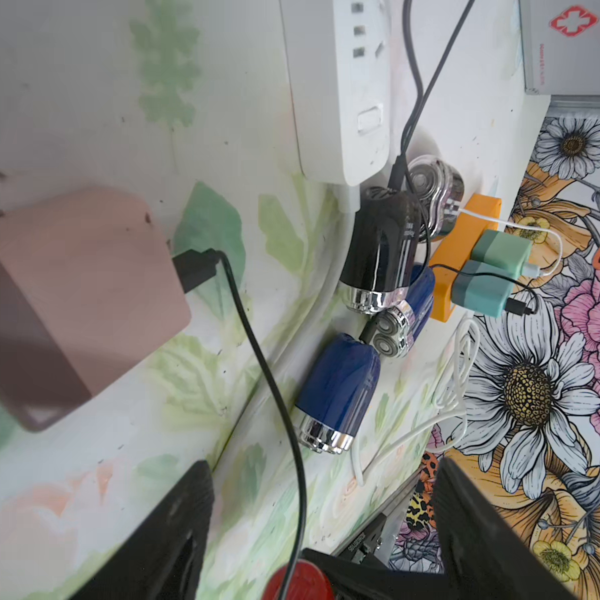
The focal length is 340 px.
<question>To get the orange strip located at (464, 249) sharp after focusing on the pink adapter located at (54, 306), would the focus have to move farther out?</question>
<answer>Yes.</answer>
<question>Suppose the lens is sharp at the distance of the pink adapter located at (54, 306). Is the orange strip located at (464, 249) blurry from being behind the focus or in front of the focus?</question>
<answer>Behind the focus.</answer>
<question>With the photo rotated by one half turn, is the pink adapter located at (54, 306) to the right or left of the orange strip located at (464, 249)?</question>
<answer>Right.</answer>
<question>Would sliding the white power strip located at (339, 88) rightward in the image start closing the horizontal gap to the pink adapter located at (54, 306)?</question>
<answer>No.</answer>
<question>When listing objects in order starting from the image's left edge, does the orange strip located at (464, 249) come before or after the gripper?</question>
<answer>After.</answer>
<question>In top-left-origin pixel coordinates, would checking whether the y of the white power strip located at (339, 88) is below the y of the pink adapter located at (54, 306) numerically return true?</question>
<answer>Yes.</answer>
